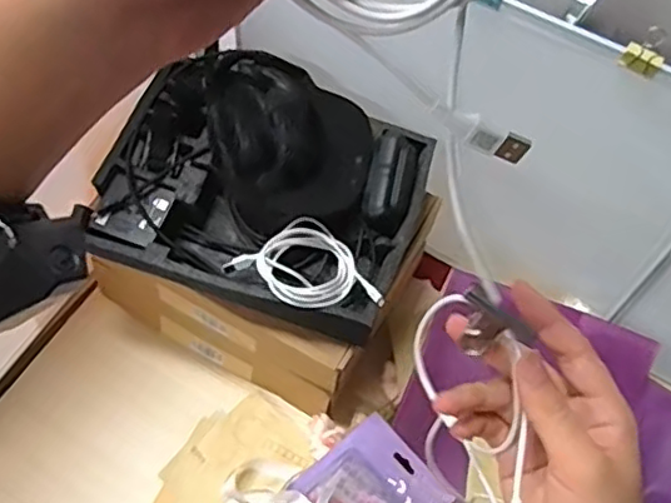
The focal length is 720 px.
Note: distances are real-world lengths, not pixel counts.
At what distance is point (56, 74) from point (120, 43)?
26 millimetres

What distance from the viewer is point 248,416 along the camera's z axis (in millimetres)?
884

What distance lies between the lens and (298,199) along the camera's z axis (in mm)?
786

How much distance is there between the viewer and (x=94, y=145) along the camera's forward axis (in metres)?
0.81

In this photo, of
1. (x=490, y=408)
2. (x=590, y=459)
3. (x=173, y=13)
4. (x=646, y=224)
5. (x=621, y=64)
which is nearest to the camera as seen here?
(x=173, y=13)

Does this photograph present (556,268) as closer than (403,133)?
No

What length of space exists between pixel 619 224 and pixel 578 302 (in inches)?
5.74

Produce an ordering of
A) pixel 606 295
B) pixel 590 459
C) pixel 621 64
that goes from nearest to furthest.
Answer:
1. pixel 590 459
2. pixel 621 64
3. pixel 606 295

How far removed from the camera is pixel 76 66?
0.811 feet

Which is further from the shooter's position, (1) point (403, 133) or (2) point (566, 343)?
(1) point (403, 133)

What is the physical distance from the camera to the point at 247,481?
0.84 metres

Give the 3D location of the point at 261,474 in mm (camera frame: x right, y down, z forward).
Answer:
(-87, 262, 847)

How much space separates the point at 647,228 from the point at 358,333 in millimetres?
328

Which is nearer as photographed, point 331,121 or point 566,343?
point 566,343

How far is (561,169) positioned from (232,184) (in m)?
0.36

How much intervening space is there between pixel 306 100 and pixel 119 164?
21.4 cm

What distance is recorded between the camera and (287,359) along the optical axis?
0.83 meters

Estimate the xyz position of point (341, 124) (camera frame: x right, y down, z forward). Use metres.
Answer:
(0.006, -0.141, 0.798)

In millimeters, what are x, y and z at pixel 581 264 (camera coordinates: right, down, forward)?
(296, 16, 866)

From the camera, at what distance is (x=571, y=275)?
891mm

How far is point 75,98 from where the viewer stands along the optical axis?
259 millimetres

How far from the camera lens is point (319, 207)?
0.79 meters

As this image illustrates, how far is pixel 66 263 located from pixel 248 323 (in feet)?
1.77
